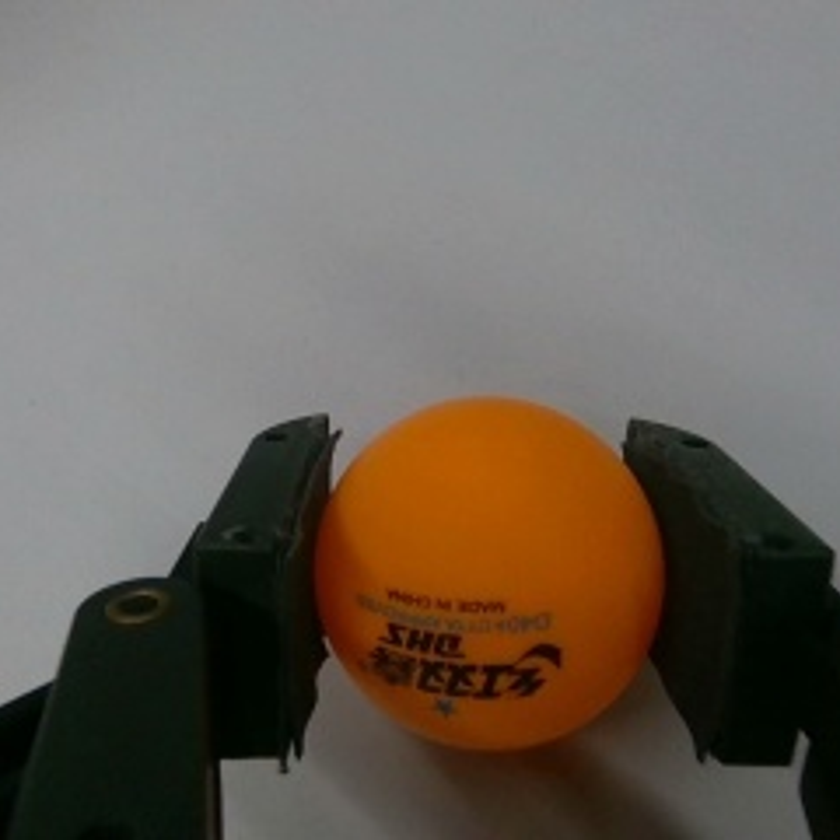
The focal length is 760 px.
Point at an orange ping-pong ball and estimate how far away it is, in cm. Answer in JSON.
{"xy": [488, 572], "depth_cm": 6.2}
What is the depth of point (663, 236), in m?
0.145
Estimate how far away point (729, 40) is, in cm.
17.5
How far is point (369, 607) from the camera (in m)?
0.065
